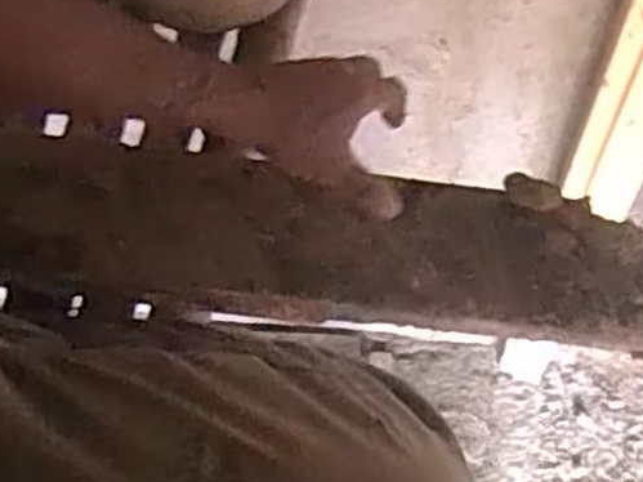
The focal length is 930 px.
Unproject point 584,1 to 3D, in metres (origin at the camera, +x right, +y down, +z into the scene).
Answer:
(0.319, -0.291, 1.086)

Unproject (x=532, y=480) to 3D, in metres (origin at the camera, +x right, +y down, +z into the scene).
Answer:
(0.496, 0.562, 2.156)

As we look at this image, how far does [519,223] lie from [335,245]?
0.141m

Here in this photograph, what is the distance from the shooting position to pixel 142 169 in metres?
0.755

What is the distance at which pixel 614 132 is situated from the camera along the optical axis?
1.201 meters

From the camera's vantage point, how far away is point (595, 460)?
217.2 cm

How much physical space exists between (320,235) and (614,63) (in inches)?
22.78

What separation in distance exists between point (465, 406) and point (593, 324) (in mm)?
1565

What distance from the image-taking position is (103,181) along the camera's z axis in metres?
0.749

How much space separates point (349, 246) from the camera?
0.700 meters

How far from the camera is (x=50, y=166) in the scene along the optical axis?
754mm

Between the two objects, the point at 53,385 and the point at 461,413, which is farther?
the point at 461,413

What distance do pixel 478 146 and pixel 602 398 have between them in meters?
1.055

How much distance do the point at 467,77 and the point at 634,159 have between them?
26.5 centimetres

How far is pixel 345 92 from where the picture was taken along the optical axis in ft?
1.927

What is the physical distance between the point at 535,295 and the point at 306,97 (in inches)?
9.00

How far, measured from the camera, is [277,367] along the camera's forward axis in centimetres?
45.8

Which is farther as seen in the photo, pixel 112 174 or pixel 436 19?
pixel 436 19

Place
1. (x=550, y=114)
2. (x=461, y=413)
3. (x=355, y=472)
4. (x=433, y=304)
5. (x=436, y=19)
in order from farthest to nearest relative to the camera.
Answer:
1. (x=461, y=413)
2. (x=550, y=114)
3. (x=436, y=19)
4. (x=433, y=304)
5. (x=355, y=472)

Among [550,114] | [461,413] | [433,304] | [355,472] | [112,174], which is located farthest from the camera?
[461,413]

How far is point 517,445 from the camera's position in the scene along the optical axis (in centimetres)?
217.3

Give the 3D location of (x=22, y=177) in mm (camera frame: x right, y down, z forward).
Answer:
(-226, -50, 747)
